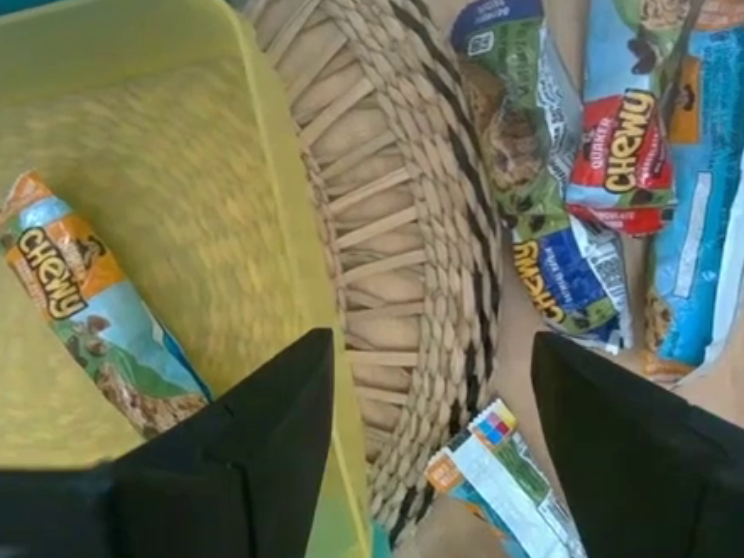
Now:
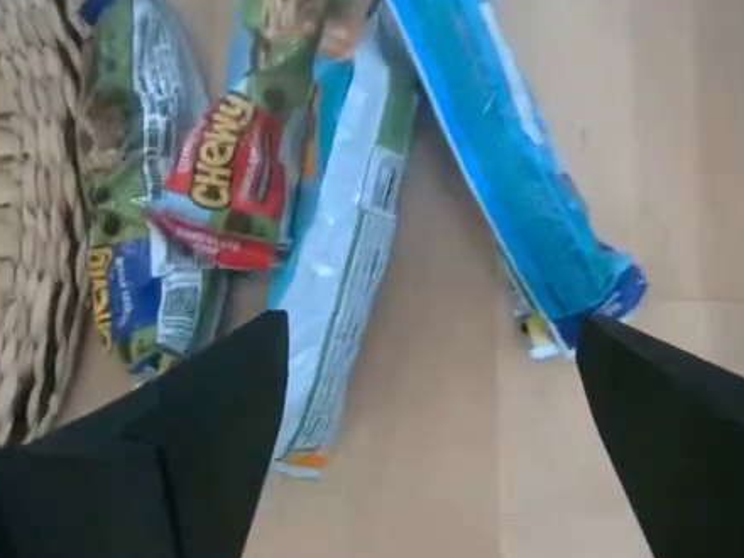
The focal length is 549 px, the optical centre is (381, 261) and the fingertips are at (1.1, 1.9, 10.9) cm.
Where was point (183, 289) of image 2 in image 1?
[609, 262]
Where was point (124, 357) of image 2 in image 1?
[579, 325]
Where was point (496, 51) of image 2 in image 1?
out of view
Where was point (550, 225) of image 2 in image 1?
out of view
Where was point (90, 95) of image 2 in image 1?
[496, 118]
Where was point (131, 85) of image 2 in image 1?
[535, 102]
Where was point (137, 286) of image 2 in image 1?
[569, 267]
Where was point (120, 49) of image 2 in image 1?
[530, 75]
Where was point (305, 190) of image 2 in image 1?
[683, 155]
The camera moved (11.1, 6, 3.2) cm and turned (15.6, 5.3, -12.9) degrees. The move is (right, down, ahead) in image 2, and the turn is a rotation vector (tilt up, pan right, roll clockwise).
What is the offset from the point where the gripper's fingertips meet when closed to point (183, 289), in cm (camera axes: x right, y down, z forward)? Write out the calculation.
Same point in image 1: (609, 262)
Lens distortion: small
Corrected for the turn = (609, 262) rotated by (-15.6, -5.3, 12.9) degrees = (538, 459)
Disparity in x = 538 - 183 = 355 px
Pixels from centre = 538 - 381 = 157 px
Depth = (focal length * move right - pixels from centre * move ahead) / disparity = (549 * 11.1 - 157 * 3.2) / 355 = (6093.9 - 502.4) / 355 = 5591.5 / 355 = 15.8 cm
Right of the camera = (x - centre x) * depth / focal length = (183 - 381) * 15.8 / 549 = -5.7 cm
Down from the camera = (y - centre y) * depth / focal length = (289 - 261) * 15.8 / 549 = 0.8 cm
Offset = (right, down, depth) - fingertips = (-5.7, 0.8, 15.8) - (1.1, 1.9, 10.9) = (-6.8, -1.1, 4.9) cm
Would closing now pinch that exact spot? no
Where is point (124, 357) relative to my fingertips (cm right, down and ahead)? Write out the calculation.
Same point in image 1: (579, 325)
Lens distortion: small
Corrected for the turn = (579, 325) rotated by (-15.6, -5.3, 12.9) degrees = (500, 521)
Disparity in x = 500 - 124 = 376 px
Pixels from centre = 500 - 381 = 119 px
Depth = (focal length * move right - pixels from centre * move ahead) / disparity = (549 * 11.1 - 119 * 3.2) / 376 = (6093.9 - 380.8) / 376 = 5713.1 / 376 = 15.2 cm
Right of the camera = (x - centre x) * depth / focal length = (124 - 381) * 15.2 / 549 = -7.1 cm
Down from the camera = (y - centre y) * depth / focal length = (357 - 261) * 15.2 / 549 = 2.7 cm
Offset = (right, down, depth) - fingertips = (-7.1, 2.7, 15.2) - (1.1, 1.9, 10.9) = (-8.2, 0.8, 4.3) cm
Would closing now pinch that exact spot? no
